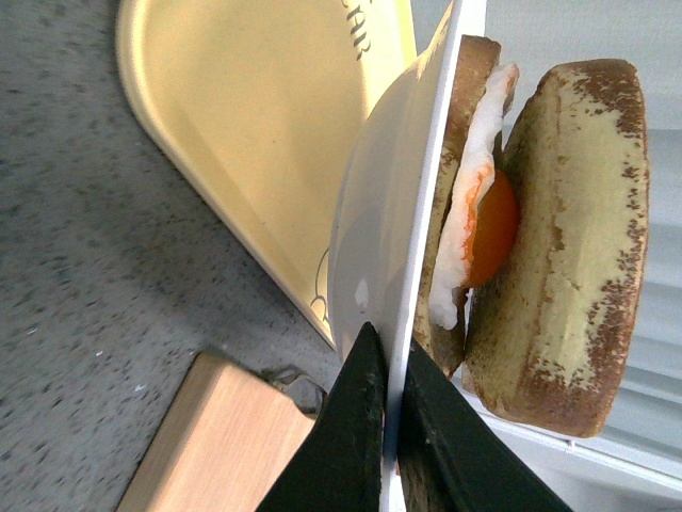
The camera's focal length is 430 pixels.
Question: Is point (239, 201) set back farther from the camera than point (579, 122)?
Answer: yes

Question: Which has more distance from the camera: point (107, 161) or point (470, 459)?
Answer: point (107, 161)

Question: Point (175, 445): more than 3.5 inches from the lens or not?
Answer: yes

Question: What distance is point (62, 110) from the camera at in inches? Roughly is fine. Leave out the unit.
Answer: 5

Question: What is the true 3D distance from point (175, 445) to point (62, 110) in inches? Roughly is fine. Leave out the unit.
Answer: 5

Question: Range to point (106, 429) in inches? Roughly is fine. Leave out the unit.
Answer: 6

